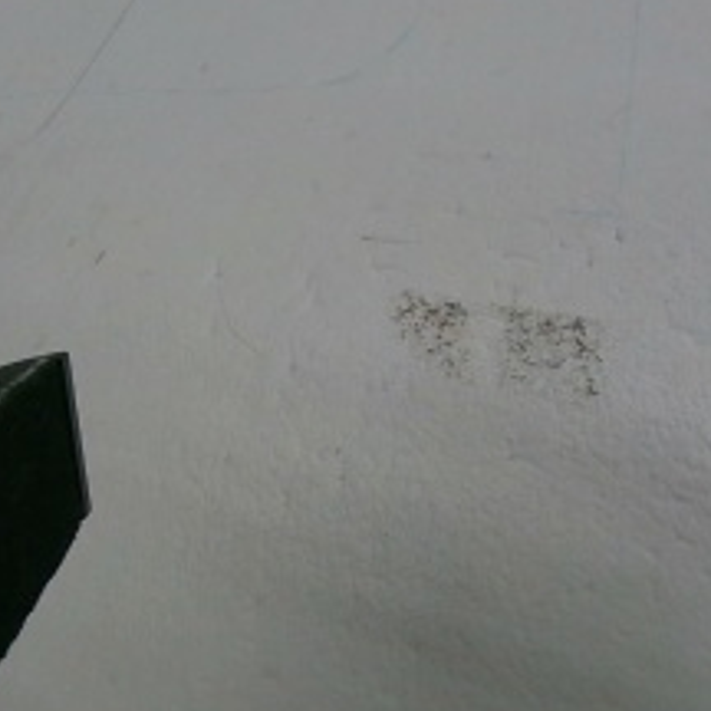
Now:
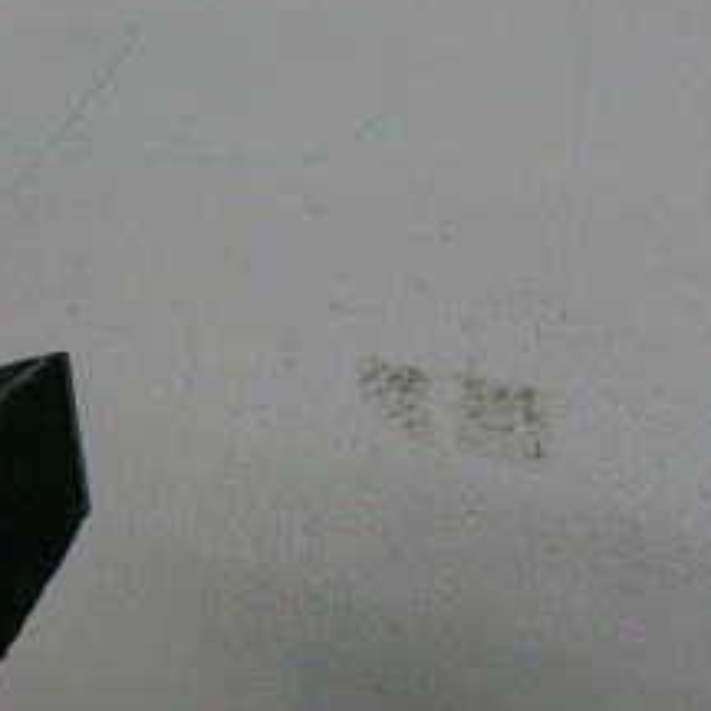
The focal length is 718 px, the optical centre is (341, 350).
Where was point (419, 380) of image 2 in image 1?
[459, 314]
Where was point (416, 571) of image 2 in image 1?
[456, 520]
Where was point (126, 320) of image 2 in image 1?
[152, 265]
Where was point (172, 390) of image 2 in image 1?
[200, 335]
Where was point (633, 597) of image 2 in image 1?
[697, 546]
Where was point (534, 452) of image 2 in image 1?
[586, 388]
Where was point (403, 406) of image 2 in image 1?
[441, 343]
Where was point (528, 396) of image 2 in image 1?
[579, 327]
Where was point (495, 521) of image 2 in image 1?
[542, 465]
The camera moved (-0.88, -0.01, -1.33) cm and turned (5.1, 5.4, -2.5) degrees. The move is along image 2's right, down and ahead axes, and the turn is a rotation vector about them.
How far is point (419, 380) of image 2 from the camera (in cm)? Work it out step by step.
Match in image 1: (459, 314)
Lens distortion: small
Without the rotation = (459, 314) rotated by (-5.1, -5.4, 2.5) degrees = (390, 382)
Shift in x = 390 - 419 = -29 px
Pixels from centre = 390 - 341 = 49 px
Depth = (focal length * move right - pixels from centre * move ahead) / shift = (718 * (-0.88) - 49 * (-1.33)) / (-29) = (-631.84 - (-65.17)) / (-29) = -566.67 / (-29) = 19.5 cm
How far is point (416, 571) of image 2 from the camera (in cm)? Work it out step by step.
Match in image 1: (456, 520)
Lens distortion: small
Without the rotation = (456, 520) rotated by (-5.1, -5.4, 2.5) degrees = (380, 591)
Shift in x = 380 - 416 = -36 px
Pixels from centre = 380 - 341 = 39 px
Depth = (focal length * move right - pixels from centre * move ahead) / shift = (718 * (-0.88) - 39 * (-1.33)) / (-36) = (-631.84 - (-51.87)) / (-36) = -579.97 / (-36) = 16.1 cm
